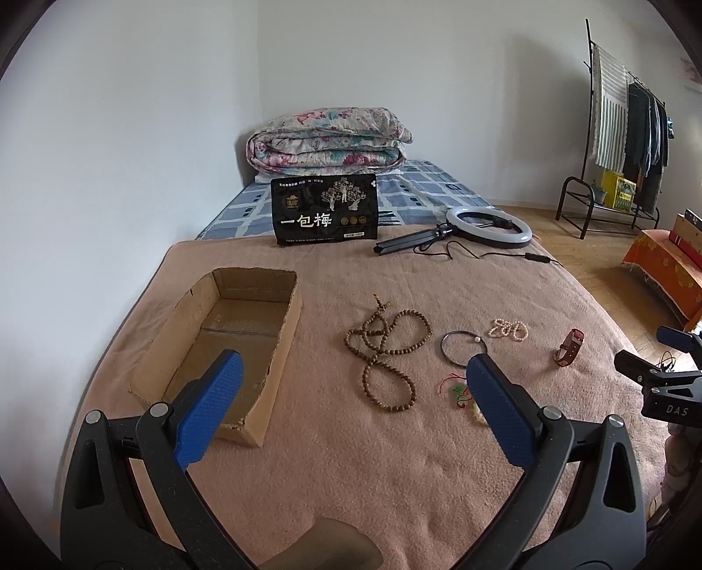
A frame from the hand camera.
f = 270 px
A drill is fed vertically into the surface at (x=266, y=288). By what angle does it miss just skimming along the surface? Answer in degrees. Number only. 9
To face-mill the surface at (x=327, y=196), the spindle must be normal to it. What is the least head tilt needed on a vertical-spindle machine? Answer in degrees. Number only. 77
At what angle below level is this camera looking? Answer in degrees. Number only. 36
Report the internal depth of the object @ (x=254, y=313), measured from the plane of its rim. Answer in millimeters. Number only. 56
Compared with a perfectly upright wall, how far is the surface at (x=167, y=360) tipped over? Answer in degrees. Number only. 11
